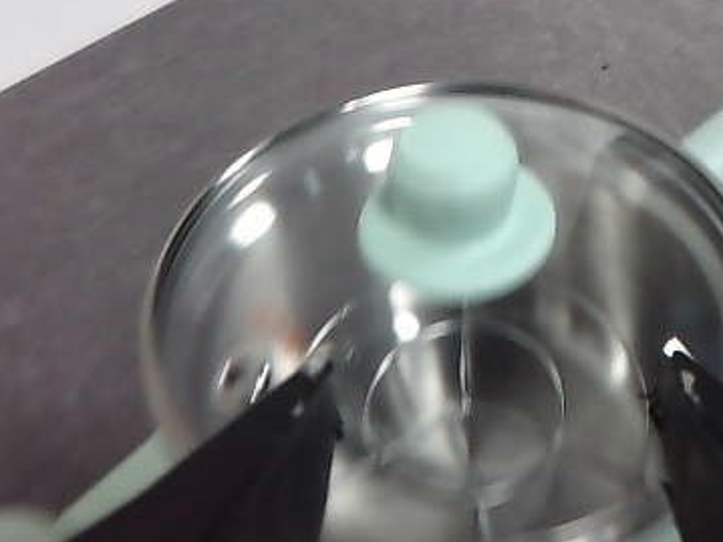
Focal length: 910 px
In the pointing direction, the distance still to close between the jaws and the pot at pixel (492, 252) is 80 millimetres.
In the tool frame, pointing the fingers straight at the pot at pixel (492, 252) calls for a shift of 1 millimetre left and 24 millimetres down.
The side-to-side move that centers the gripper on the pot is 1 millimetre to the left.
